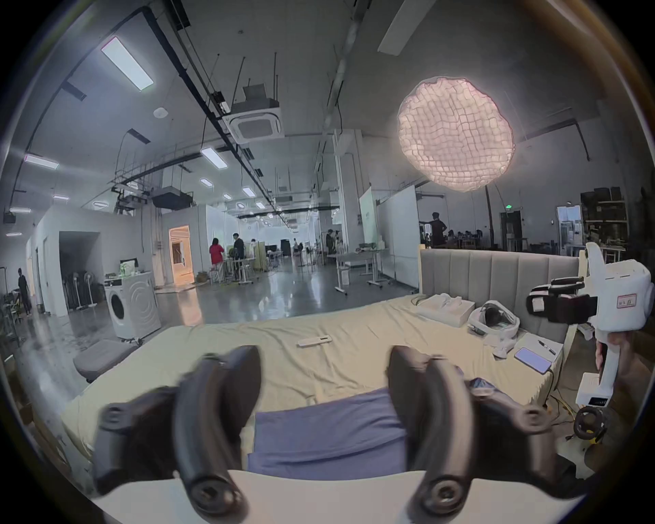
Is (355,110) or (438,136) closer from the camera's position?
(438,136)

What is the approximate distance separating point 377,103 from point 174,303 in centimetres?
777.3

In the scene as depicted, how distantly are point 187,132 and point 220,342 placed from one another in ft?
20.722

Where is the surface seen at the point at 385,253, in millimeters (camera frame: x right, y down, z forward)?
(1376, -224, 4477)

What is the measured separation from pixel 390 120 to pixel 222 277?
7.905 m

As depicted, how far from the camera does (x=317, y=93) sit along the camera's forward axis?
155.23 inches

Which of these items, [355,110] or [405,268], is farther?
[355,110]

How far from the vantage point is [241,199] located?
286.57 inches

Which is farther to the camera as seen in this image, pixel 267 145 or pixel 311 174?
pixel 311 174

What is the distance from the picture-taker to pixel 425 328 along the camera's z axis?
84.4 cm

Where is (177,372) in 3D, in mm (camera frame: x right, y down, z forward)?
(-634, 463, 567)

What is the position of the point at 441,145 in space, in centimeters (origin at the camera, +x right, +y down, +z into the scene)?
(77.7, -80.1, 101.7)

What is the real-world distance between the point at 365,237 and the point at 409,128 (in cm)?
387.0

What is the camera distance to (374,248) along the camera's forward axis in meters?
4.065

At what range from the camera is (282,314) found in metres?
2.789

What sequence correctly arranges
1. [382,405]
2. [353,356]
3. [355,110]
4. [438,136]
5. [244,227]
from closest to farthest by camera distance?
[382,405]
[353,356]
[438,136]
[355,110]
[244,227]

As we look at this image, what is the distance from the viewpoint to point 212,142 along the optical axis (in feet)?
12.820

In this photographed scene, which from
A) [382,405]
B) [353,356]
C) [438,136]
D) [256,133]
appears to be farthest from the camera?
[256,133]

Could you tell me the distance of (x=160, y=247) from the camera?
19.028ft

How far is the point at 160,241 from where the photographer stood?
582.8 cm

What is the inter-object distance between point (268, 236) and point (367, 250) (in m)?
4.995

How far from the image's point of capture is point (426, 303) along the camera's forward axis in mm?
1033

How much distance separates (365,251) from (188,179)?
7.308m
